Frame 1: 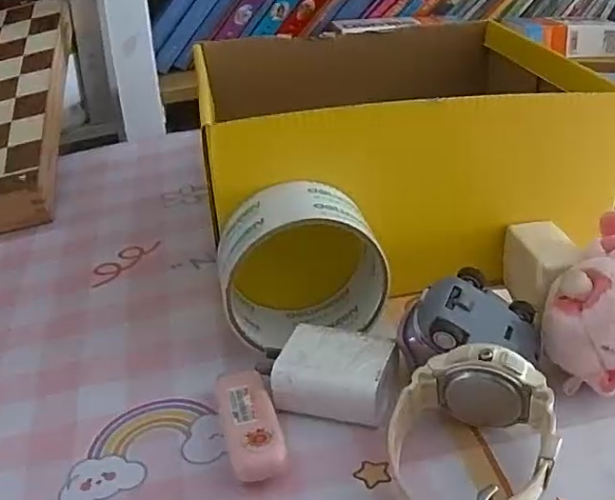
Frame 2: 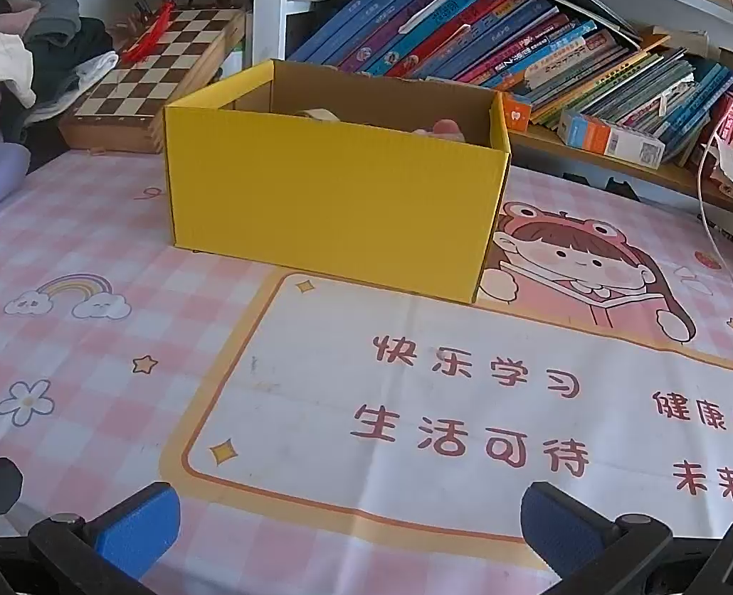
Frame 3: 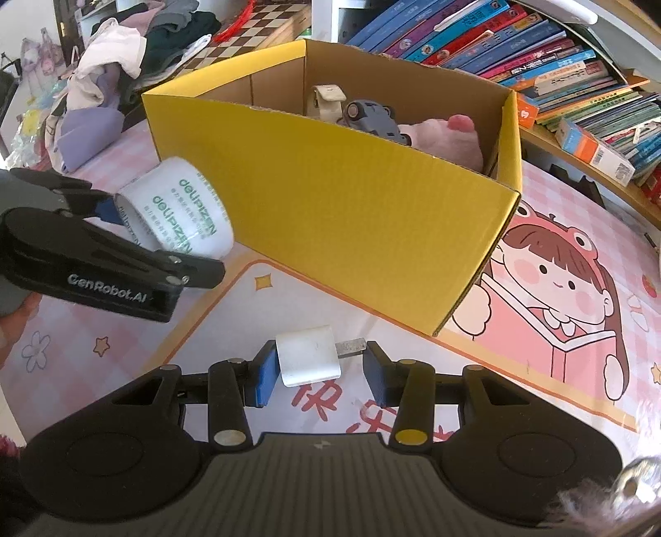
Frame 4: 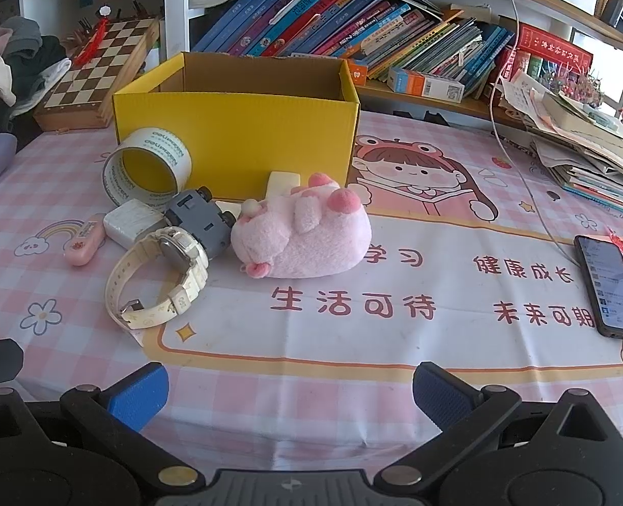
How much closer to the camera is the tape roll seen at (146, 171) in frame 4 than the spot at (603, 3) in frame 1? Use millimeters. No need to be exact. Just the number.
422
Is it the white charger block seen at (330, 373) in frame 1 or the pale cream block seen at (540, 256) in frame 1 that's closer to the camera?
white charger block
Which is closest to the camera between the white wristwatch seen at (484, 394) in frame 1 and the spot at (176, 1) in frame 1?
white wristwatch seen at (484, 394) in frame 1
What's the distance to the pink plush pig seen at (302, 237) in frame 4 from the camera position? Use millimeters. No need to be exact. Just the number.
275
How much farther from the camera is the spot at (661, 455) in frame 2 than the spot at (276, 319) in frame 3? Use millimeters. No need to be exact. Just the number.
84
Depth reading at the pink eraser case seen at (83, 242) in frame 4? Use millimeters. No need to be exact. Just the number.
292
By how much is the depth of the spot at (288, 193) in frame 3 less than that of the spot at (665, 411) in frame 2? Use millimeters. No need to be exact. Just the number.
151
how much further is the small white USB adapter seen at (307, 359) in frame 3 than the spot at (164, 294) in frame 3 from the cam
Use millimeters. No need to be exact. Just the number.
22
